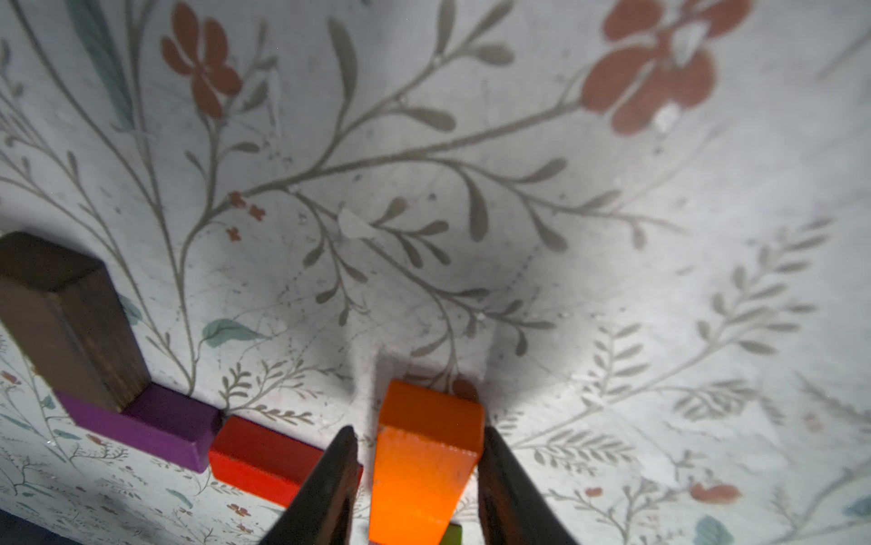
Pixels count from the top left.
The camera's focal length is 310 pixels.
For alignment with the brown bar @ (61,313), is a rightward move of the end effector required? No
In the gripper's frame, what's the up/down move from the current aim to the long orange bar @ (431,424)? Up by 0.5 in
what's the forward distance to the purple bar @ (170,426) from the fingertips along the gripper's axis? 0.7 in
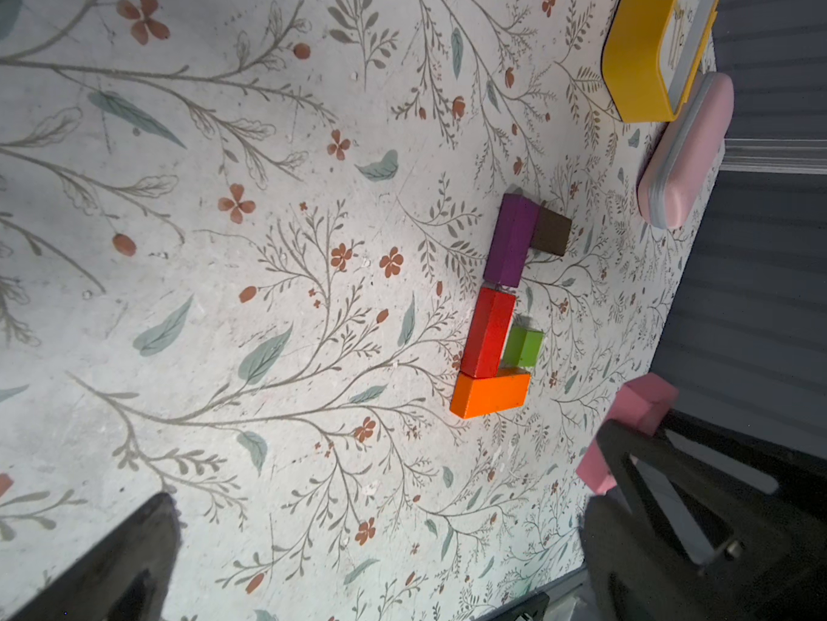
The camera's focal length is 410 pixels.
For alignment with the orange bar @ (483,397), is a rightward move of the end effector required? Yes
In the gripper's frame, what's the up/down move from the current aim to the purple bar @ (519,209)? Up by 0.2 in
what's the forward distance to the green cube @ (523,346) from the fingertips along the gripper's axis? 8.2 in
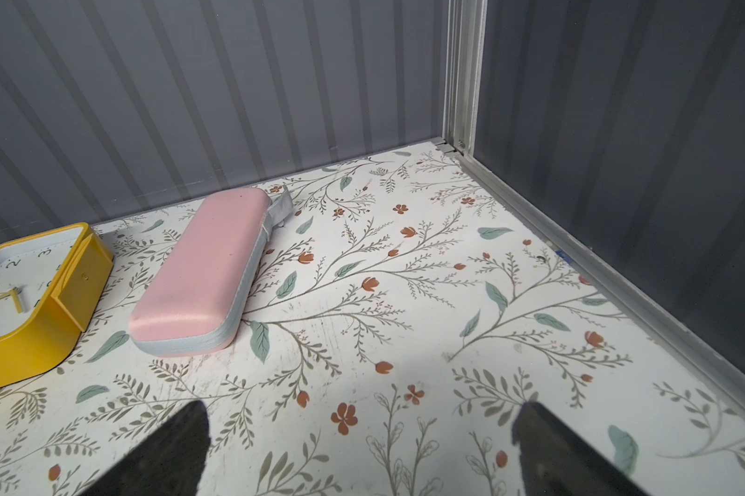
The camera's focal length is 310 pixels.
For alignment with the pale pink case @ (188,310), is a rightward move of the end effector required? No
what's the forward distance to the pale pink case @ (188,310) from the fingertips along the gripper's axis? 4.6 in
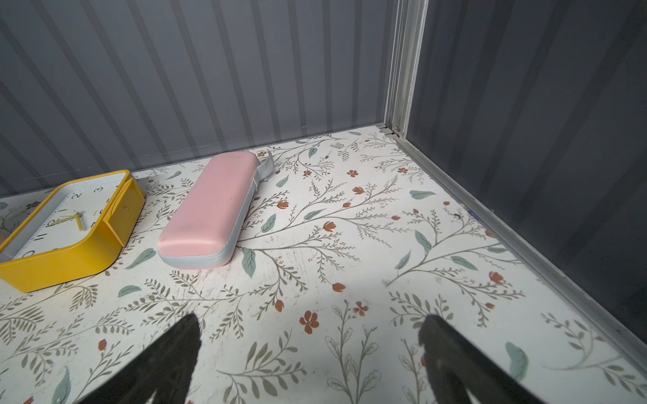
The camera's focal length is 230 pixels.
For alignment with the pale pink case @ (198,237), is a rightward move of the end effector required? No
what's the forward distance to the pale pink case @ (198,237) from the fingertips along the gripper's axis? 4.8 in
